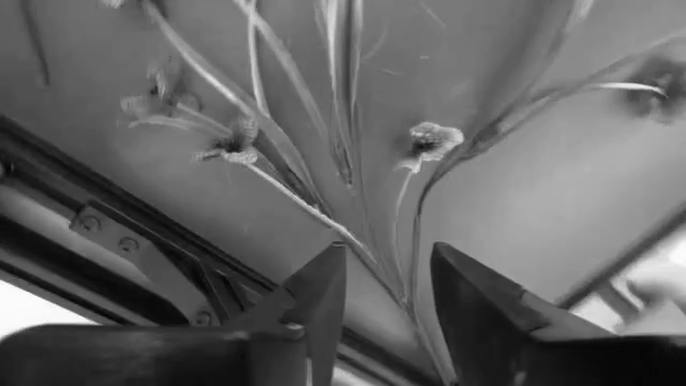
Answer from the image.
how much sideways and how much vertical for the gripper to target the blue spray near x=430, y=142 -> Translate 1.4 inches right and 0.7 inches up.
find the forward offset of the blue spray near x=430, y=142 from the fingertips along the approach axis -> 3.8 inches along the approach axis.
